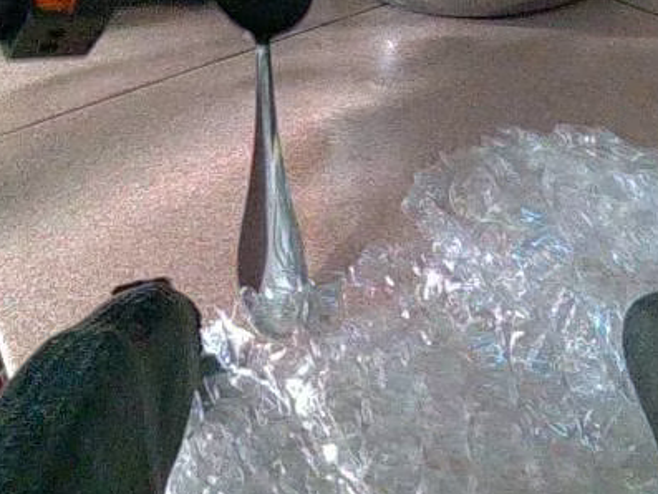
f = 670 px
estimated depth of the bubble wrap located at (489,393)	0.109 m
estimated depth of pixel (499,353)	0.115 m
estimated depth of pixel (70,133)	0.269 m
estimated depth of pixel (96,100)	0.287 m
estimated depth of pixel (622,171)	0.147 m
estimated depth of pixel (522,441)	0.102 m
